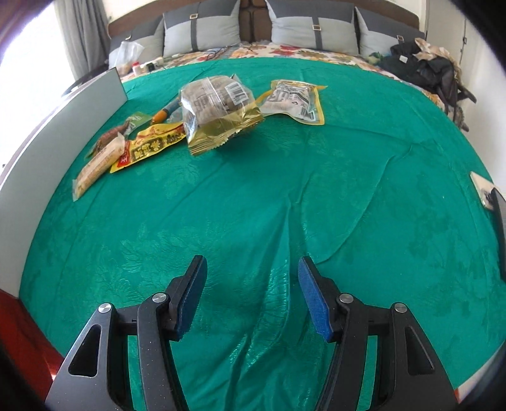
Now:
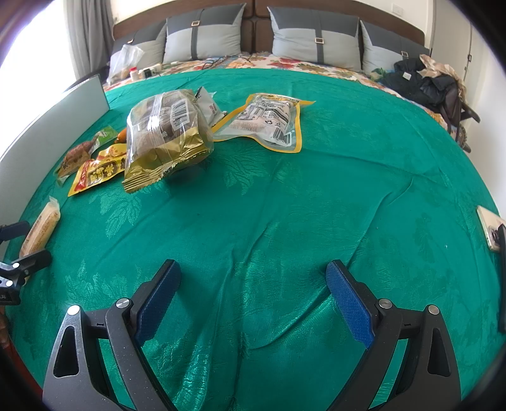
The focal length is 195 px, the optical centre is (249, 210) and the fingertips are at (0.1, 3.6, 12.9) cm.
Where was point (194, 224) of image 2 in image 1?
[252, 178]
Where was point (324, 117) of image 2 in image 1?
[335, 99]
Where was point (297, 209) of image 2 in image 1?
[329, 165]
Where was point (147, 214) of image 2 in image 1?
[208, 174]
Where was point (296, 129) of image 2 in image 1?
[317, 108]
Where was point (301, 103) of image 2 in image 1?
[317, 88]
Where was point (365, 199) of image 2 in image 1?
[376, 159]
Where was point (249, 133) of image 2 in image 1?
[281, 111]
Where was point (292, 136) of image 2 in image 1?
[314, 113]
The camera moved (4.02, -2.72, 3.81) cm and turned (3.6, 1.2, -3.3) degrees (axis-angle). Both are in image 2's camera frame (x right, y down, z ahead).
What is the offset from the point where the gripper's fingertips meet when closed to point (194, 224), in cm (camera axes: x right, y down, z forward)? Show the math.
Same point in image 1: (252, 178)
Lens distortion: small
Without the rotation = (252, 178) rotated by (-3.6, -1.2, 3.3) degrees = (249, 191)
Parallax in x = 249 − 194 = 55 px
Pixels from centre = 249 − 249 = 0 px
Depth = (focal length × move right − pixels from centre × move ahead) ÷ parallax = (195 × 4.02 − 0 × 3.81) ÷ 55 = (783.9 − 0) ÷ 55 = 783.9 ÷ 55 = 14.3 cm
Right of the camera ≈ -4.2 cm
Down from the camera ≈ 1.1 cm
Offset = (right, down, depth) − fingertips = (-4.2, 1.1, 14.3) − (0.1, 3.6, 12.9) = (-4.3, -2.5, 1.4) cm
Between the fingers? no
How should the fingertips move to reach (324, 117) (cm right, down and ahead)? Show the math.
Same point in image 1: (335, 99)
Lens distortion: too large to triangulate
Estimated depth ≈ 23.4 cm
Right of the camera ≈ 10.4 cm
Down from the camera ≈ -12.9 cm
Offset = (right, down, depth) − fingertips = (10.4, -12.9, 23.4) − (0.1, 3.6, 12.9) = (10.3, -16.5, 10.5) cm
Between the fingers? no
